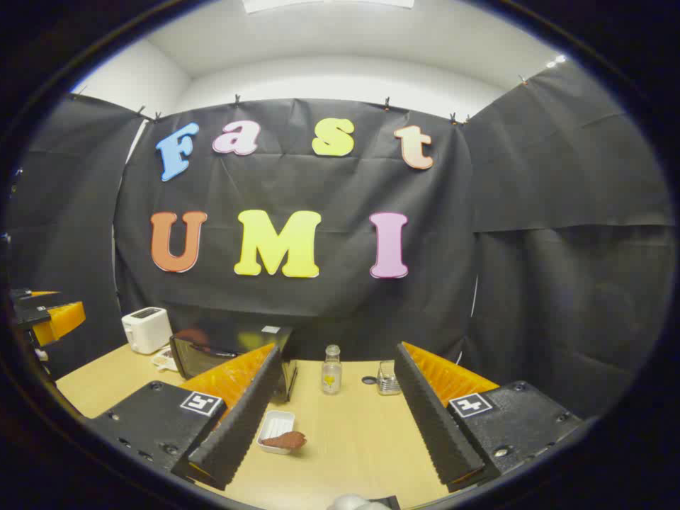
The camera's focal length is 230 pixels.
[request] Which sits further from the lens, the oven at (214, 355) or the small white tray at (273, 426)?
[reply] the oven
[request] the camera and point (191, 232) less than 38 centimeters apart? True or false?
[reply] false
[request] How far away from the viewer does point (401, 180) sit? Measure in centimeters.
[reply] 95.5 centimeters
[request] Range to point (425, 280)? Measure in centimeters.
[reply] 93.9 centimeters
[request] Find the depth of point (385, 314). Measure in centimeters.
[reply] 92.2 centimeters
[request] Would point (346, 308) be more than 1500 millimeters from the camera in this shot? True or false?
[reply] false
